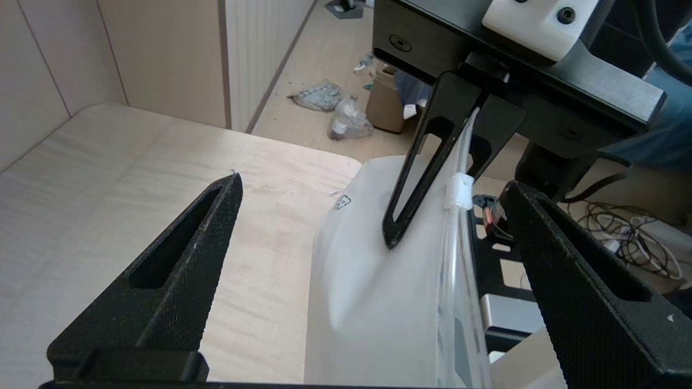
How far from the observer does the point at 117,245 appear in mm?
304

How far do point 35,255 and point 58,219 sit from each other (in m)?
0.04

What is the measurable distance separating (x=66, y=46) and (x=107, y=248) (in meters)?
0.23

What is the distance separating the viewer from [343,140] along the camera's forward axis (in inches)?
65.00

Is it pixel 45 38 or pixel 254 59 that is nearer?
pixel 45 38

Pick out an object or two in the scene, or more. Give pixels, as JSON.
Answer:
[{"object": "raised bag", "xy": [379, 302]}]

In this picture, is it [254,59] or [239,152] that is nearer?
[239,152]

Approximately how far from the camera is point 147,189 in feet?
1.14

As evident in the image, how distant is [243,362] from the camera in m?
0.27

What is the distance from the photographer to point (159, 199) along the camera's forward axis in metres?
0.34

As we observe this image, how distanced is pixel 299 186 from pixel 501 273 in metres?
0.37

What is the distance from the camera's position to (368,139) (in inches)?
66.34

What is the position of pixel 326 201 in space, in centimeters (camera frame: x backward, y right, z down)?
(-38.4, -2.3, 0.2)

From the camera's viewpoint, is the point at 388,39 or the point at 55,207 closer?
the point at 388,39

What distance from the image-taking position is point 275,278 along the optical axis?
31.4 cm

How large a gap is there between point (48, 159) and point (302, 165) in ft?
0.84

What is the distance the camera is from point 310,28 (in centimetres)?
240.1

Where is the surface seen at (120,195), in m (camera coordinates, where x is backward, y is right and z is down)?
(-0.338, -0.219, -0.005)
